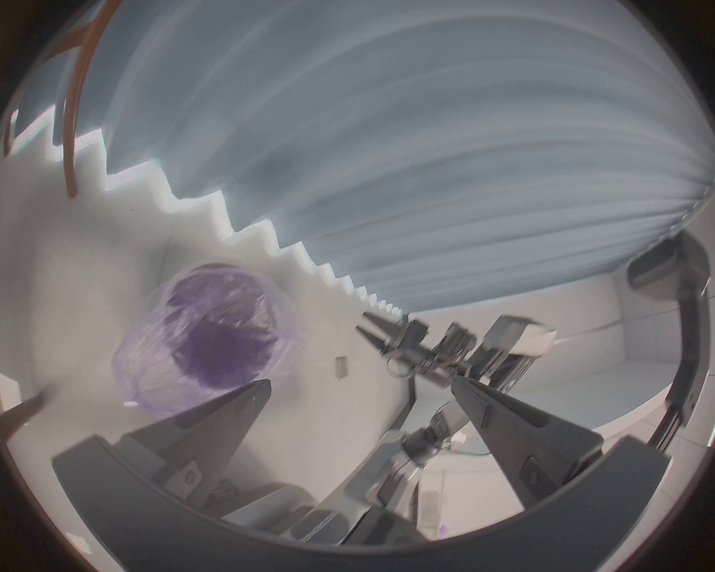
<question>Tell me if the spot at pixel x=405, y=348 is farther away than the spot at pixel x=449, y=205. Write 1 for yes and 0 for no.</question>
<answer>0</answer>
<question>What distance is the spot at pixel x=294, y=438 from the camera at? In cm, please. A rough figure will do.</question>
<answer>54</answer>
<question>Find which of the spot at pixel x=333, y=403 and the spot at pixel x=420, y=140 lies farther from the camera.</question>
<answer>spot at pixel x=333, y=403</answer>
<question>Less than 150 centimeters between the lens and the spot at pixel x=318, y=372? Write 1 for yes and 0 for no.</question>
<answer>1</answer>
